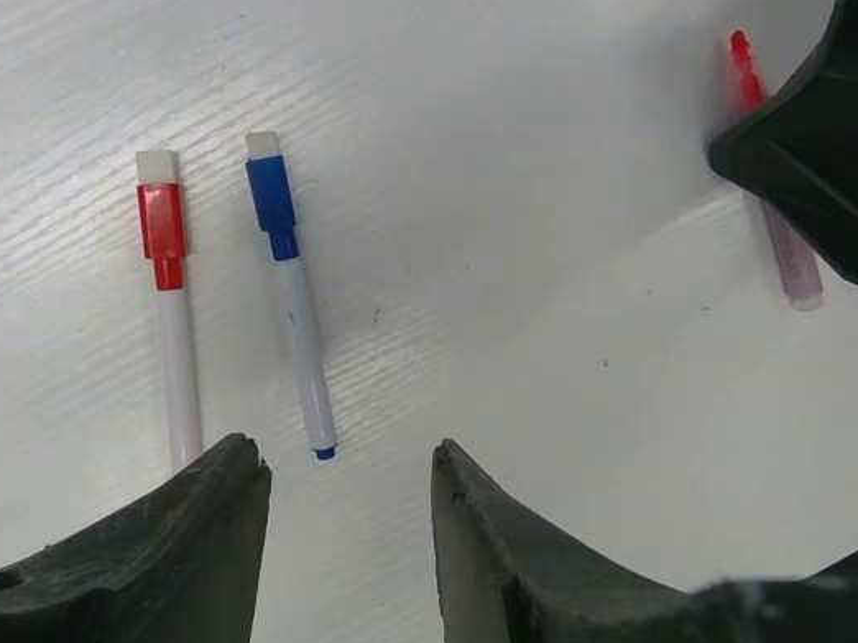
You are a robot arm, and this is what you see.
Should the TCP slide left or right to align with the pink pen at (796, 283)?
The answer is right.
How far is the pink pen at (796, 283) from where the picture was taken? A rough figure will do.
Roughly 270 mm.
